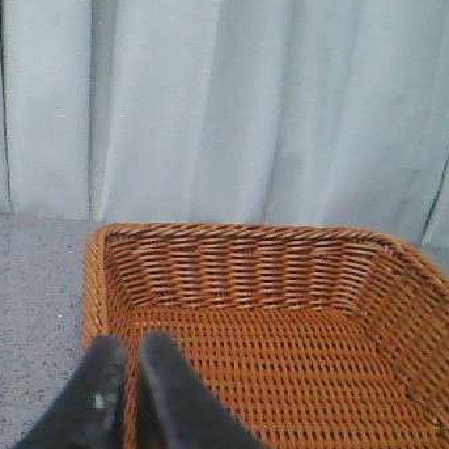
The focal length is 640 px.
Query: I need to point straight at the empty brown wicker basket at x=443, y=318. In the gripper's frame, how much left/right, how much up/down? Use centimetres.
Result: 20.1 right; 12.5 down
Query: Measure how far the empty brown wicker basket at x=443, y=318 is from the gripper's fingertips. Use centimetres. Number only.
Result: 35.3
